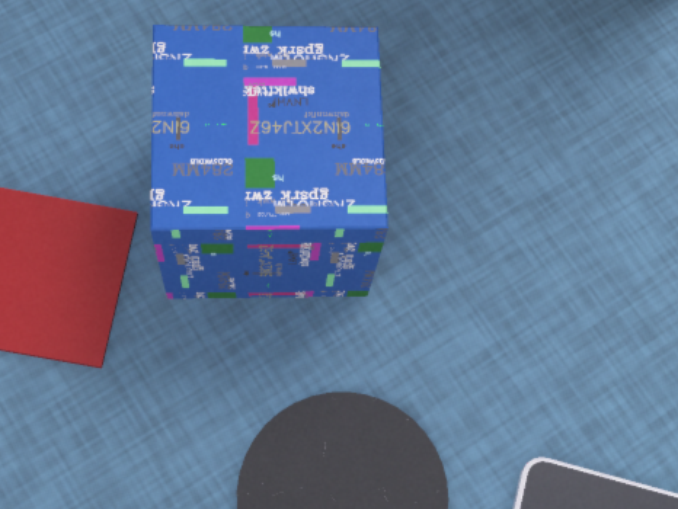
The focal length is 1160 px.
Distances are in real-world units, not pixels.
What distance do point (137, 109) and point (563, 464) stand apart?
0.27 m

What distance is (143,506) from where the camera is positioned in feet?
1.67

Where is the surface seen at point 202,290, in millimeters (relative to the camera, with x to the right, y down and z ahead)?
(-62, 16, 531)

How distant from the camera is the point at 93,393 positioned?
0.53m

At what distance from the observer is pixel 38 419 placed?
52.0 cm

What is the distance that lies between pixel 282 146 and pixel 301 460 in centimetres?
14.4

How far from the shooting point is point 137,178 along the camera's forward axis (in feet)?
1.84

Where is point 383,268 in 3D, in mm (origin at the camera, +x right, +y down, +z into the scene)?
(21, 7, 555)

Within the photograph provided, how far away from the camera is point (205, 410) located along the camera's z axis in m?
0.53

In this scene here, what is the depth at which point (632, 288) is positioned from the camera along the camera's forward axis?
0.56 meters

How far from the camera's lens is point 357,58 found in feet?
1.60

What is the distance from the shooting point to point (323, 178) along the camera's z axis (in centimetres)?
46.9

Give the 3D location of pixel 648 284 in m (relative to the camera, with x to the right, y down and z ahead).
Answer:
(0.151, 0.014, 0.562)

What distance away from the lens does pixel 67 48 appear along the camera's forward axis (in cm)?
58.2
